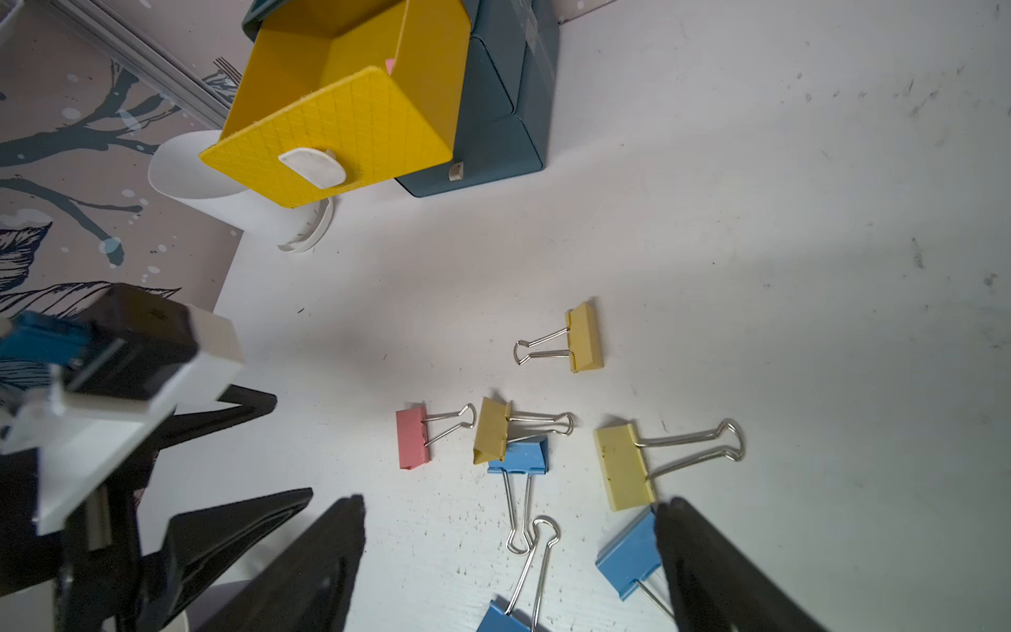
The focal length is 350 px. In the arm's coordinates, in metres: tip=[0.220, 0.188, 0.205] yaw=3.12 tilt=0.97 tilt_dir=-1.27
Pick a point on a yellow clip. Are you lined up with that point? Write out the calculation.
Yellow clip: pixel (584, 354)
Where the gripper would land if lowered vertically: (619, 500)
Gap right in the image ≈ -0.016 m
Gap up in the image ≈ 0.102 m
Image right, in the arm's axes = (cos(yaw), sin(yaw)) = (cos(3.12), sin(3.12)) = (-1.000, 0.022)
Image up, in the arm's axes = (-sin(yaw), cos(yaw)) = (-0.022, -1.000)
Move = gap right · image right + gap up · image up = -0.016 · (-1.000, 0.022) + 0.102 · (-0.022, -1.000) = (0.014, -0.102) m
Goal = tip + move = (0.220, 0.188) + (0.014, -0.102) = (0.234, 0.086) m
Distance to move = √(0.014² + (-0.102)²) = 0.103 m
Lined up (within 0.02 m)? 0.103 ≥ 0.02, so no
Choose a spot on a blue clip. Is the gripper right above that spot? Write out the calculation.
Blue clip: pixel (630, 558)
Where the gripper would land if lowered vertically: (619, 500)
Gap right in the image ≈ 0.002 m
Gap up in the image ≈ -0.032 m
Image right, in the arm's axes = (cos(yaw), sin(yaw)) = (cos(3.12), sin(3.12)) = (-1.000, 0.022)
Image up, in the arm's axes = (-sin(yaw), cos(yaw)) = (-0.022, -1.000)
Move = gap right · image right + gap up · image up = 0.002 · (-1.000, 0.022) + (-0.032) · (-0.022, -1.000) = (-0.001, 0.032) m
Goal = tip + move = (0.220, 0.188) + (-0.001, 0.032) = (0.219, 0.220) m
Distance to move = √((-0.001)² + 0.032²) = 0.032 m
Lined up (within 0.02 m)? 0.032 ≥ 0.02, so no
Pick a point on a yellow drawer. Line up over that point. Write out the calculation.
Yellow drawer: pixel (353, 80)
Where the gripper would land if lowered vertically: (619, 500)
Gap right in the image ≈ -0.082 m
Gap up in the image ≈ 0.189 m
Image right, in the arm's axes = (cos(yaw), sin(yaw)) = (cos(3.12), sin(3.12)) = (-1.000, 0.022)
Image up, in the arm's axes = (-sin(yaw), cos(yaw)) = (-0.022, -1.000)
Move = gap right · image right + gap up · image up = -0.082 · (-1.000, 0.022) + 0.189 · (-0.022, -1.000) = (0.078, -0.191) m
Goal = tip + move = (0.220, 0.188) + (0.078, -0.191) = (0.298, -0.003) m
Distance to move = √(0.078² + (-0.191)²) = 0.206 m
Lined up already (within 0.02 m)? 0.206 ≥ 0.02, so no
